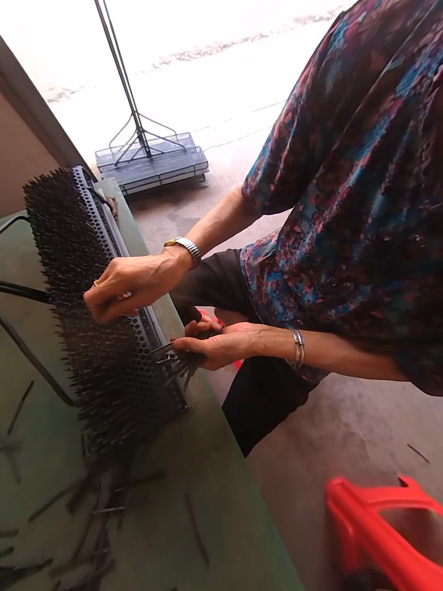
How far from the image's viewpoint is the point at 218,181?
1403mm

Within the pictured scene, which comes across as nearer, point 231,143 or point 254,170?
point 254,170

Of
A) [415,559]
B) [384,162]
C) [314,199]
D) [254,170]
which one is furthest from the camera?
[415,559]

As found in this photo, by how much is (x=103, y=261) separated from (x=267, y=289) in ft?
1.086

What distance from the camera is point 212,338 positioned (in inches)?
12.29

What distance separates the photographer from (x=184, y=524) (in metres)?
0.344

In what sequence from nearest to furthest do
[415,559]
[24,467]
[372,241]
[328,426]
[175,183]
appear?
[372,241]
[24,467]
[415,559]
[328,426]
[175,183]

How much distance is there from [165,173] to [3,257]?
1036mm

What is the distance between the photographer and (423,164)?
0.471ft

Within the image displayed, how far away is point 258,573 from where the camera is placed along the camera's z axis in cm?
33.6

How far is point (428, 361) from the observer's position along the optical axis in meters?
0.250

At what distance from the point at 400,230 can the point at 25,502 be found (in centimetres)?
68.4

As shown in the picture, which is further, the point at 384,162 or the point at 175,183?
the point at 175,183

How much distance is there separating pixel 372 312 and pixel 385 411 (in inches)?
40.73

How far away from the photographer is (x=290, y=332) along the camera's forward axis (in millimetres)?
326

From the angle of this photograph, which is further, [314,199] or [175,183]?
[175,183]

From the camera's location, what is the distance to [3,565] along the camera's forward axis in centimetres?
33.4

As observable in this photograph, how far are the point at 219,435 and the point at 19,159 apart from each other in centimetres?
160.6

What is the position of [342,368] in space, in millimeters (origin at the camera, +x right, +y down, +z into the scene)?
(185, 112, 313)

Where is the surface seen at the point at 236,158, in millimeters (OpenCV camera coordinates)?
(110, -981, 1466)

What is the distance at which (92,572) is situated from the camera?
12.95 inches

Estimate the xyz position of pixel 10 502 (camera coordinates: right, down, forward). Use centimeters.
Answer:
(-37.3, 36.5, 36.1)

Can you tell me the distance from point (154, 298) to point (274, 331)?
0.187 meters
